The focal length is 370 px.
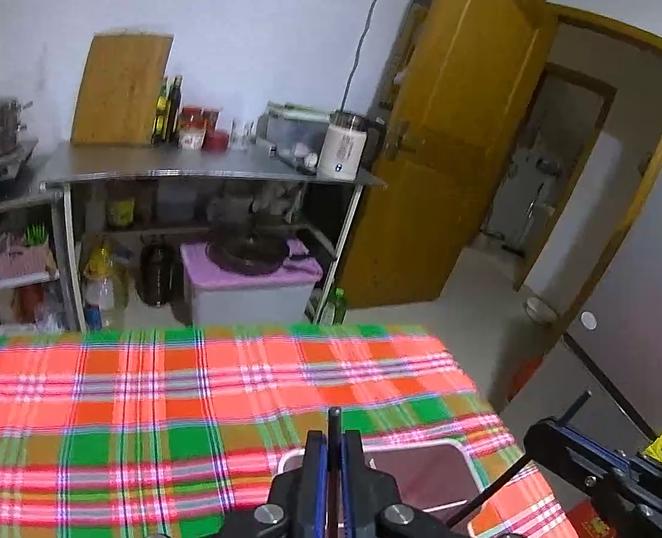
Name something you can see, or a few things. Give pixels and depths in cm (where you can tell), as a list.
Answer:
- plaid tablecloth [131, 437]: 31.1 cm
- yellow door [460, 135]: 158.6 cm
- black chopstick [335, 412]
- pink tray [429, 475]: 26.0 cm
- cutting board [121, 89]: 108.7 cm

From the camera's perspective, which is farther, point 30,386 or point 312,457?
point 30,386

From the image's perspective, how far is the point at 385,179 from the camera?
4.975 ft

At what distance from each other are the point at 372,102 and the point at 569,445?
182.0 centimetres

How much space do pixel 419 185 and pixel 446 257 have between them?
24.08 inches

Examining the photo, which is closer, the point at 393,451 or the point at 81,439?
the point at 393,451

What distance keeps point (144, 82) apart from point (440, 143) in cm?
124.2

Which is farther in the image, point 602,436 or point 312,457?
point 602,436

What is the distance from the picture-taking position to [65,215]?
2.856ft

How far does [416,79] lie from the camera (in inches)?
51.66

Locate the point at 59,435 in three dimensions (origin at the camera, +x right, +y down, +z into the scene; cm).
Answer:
(-29.1, 15.6, 28.0)

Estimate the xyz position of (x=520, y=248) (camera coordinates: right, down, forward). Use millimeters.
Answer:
(2070, -313, 3702)

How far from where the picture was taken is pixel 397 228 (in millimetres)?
1720

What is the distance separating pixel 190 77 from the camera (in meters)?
1.238

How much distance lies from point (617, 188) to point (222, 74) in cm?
265.2

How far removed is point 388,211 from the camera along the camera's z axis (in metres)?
1.633

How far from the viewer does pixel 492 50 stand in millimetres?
1362

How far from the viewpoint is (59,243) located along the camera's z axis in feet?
2.946
